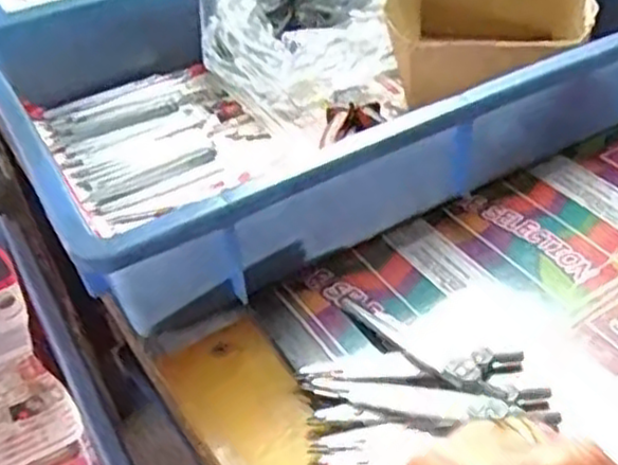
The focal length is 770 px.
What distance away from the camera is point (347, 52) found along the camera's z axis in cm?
57.7

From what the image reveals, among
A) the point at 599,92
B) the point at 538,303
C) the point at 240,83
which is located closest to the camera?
the point at 538,303

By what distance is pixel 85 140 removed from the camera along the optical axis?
55.3 centimetres

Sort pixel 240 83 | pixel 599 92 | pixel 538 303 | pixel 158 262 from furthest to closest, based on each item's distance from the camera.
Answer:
pixel 240 83
pixel 599 92
pixel 538 303
pixel 158 262

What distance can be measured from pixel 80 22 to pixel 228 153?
0.15 metres

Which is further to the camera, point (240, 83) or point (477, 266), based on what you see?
point (240, 83)

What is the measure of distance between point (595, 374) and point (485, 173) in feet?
0.50

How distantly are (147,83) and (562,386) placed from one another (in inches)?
15.33

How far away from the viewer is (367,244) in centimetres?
45.5

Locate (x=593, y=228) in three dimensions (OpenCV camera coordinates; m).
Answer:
(0.169, -0.003, 0.447)

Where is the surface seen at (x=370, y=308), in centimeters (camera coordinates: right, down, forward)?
(3.3, 4.1, 41.3)

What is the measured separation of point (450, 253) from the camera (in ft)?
1.46

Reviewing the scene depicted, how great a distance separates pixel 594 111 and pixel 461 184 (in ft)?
0.34

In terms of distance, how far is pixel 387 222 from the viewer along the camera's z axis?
45.3 centimetres

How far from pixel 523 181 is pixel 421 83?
0.09 meters

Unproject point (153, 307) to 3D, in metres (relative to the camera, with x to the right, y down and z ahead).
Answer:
(-0.076, 0.037, 0.390)

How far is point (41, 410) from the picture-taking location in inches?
23.57

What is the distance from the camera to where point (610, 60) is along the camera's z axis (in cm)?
45.3

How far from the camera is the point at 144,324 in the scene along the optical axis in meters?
0.40

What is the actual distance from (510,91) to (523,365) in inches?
6.05

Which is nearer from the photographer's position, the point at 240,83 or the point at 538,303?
the point at 538,303

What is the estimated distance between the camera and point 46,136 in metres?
0.56
